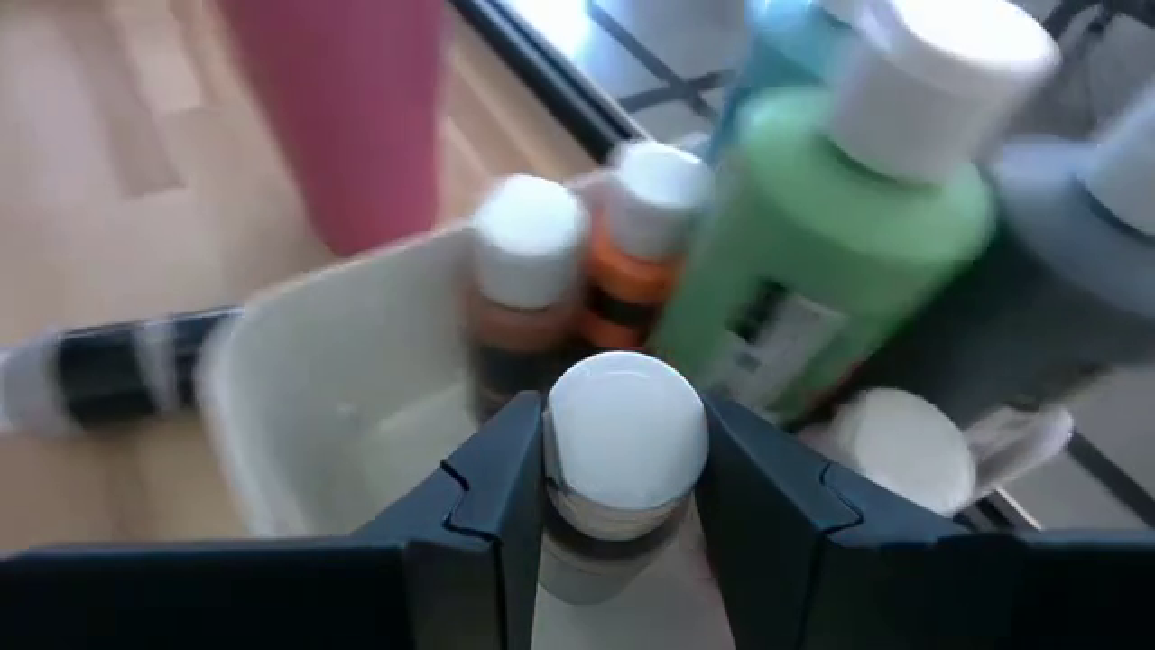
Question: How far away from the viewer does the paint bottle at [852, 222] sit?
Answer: I'd estimate 10.2 cm.

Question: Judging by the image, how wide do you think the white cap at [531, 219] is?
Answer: Probably around 2.6 cm.

